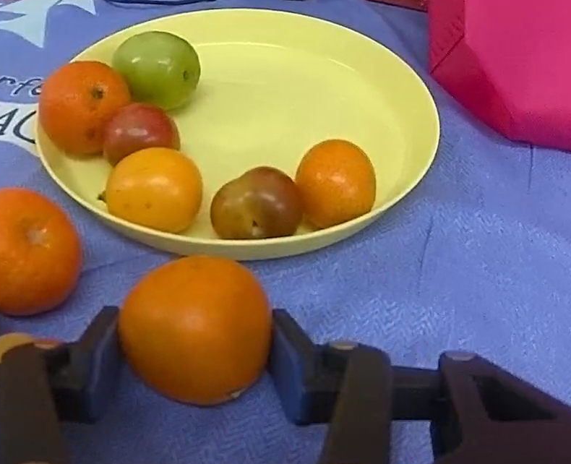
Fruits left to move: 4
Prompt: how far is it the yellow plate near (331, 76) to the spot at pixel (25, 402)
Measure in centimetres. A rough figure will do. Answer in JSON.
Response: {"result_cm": 25}

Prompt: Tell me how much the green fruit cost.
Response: I can't tell what the green fruit cost, since the photo doesn't show a price.

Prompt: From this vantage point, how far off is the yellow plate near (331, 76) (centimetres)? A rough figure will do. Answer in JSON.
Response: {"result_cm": 29}

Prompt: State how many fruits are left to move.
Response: There are 4 fruits left to move.

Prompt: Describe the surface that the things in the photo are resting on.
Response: They are resting on a blue cloth with some white shapes and dark lettering at its left side.

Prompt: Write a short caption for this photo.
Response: A black gripper holds an orange fruit in front of a yellow plate of colorful small fruits.

